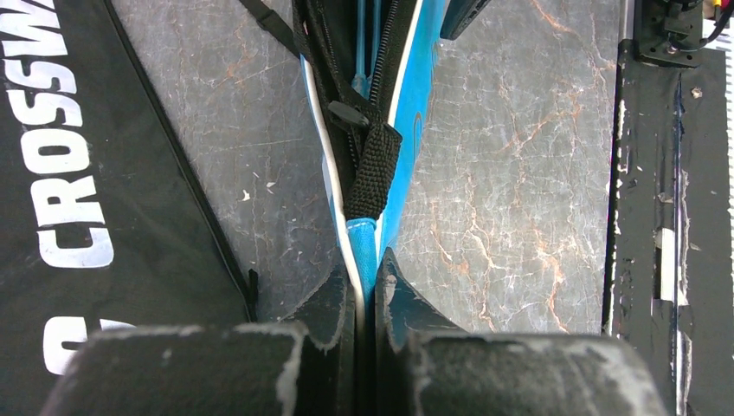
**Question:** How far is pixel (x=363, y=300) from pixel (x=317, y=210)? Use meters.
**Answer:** Roughly 0.266 meters.

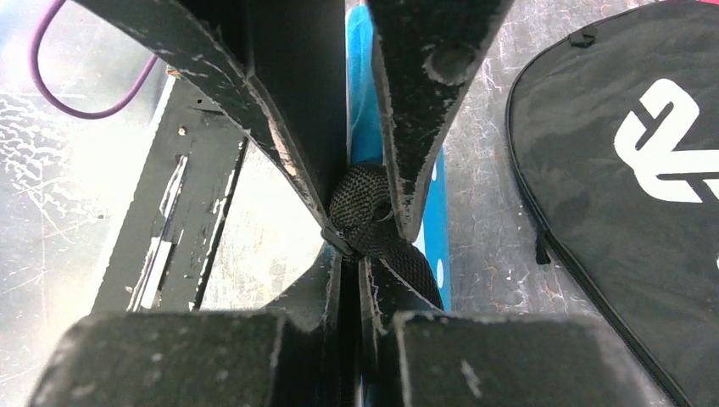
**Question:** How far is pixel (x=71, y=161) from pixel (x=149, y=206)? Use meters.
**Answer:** Roughly 0.135 meters.

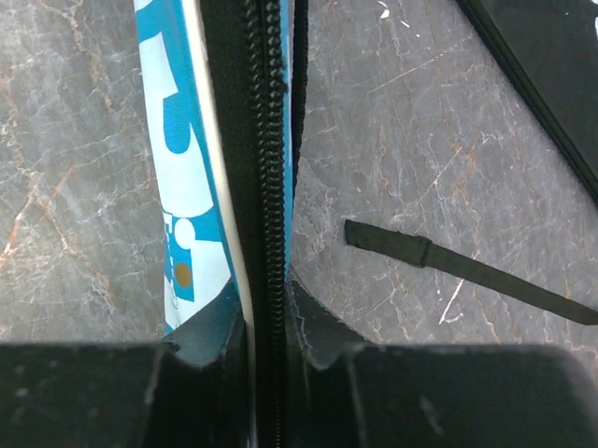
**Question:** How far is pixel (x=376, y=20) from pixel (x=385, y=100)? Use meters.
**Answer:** Roughly 0.054 meters.

